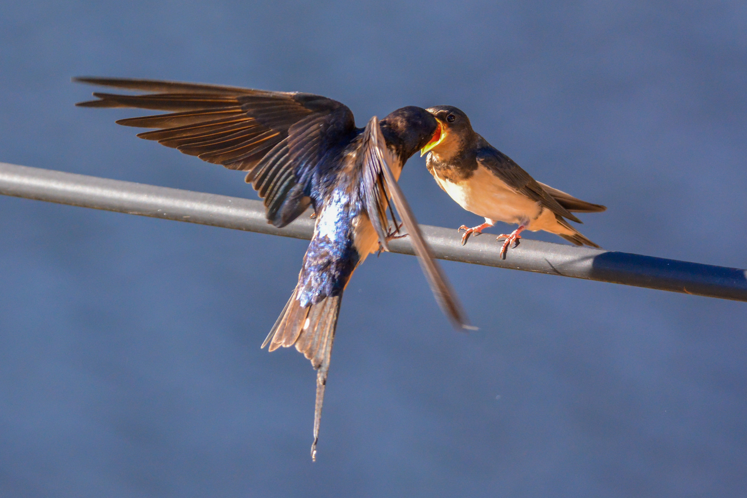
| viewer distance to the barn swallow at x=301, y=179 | 21.4 inches. |
